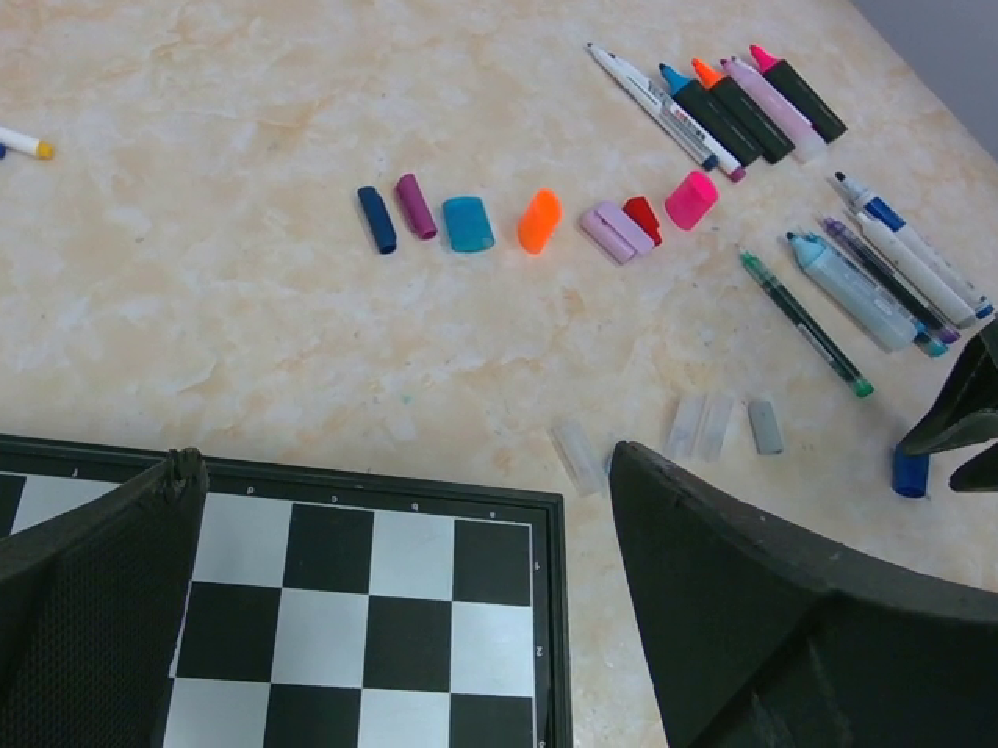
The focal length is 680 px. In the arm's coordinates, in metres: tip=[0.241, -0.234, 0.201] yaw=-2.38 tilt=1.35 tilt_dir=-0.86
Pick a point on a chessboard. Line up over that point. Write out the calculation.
Chessboard: pixel (376, 622)
Where the gripper would land: (342, 579)
Error right in the image ≈ 0.015 m
Error up in the image ≈ -0.017 m
Image right, in the arm's axes = (cos(yaw), sin(yaw)) = (cos(-2.38), sin(-2.38)) = (-0.724, -0.690)
Image up, in the arm's axes = (-sin(yaw), cos(yaw)) = (0.690, -0.724)
Move = error right · image right + error up · image up = 0.015 · (-0.724, -0.690) + (-0.017) · (0.690, -0.724) = (-0.023, 0.002) m
Target = tip + move = (0.241, -0.234) + (-0.023, 0.002) = (0.218, -0.232) m
Length of the move = √((-0.023)² + 0.002²) = 0.023 m
Lined up to begin with (within 0.02 m)? 0.023 ≥ 0.02, so no
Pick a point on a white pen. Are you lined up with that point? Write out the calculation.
White pen: pixel (648, 97)
Where the gripper would land: (342, 579)
Error right in the image ≈ 0.205 m
Error up in the image ≈ 0.344 m
Image right, in the arm's axes = (cos(yaw), sin(yaw)) = (cos(-2.38), sin(-2.38)) = (-0.724, -0.690)
Image up, in the arm's axes = (-sin(yaw), cos(yaw)) = (0.690, -0.724)
Move = error right · image right + error up · image up = 0.205 · (-0.724, -0.690) + 0.344 · (0.690, -0.724) = (0.089, -0.391) m
Target = tip + move = (0.241, -0.234) + (0.089, -0.391) = (0.330, -0.625) m
Length of the move = √(0.089² + (-0.391)²) = 0.401 m
Lined up (within 0.02 m)? 0.401 ≥ 0.02, so no
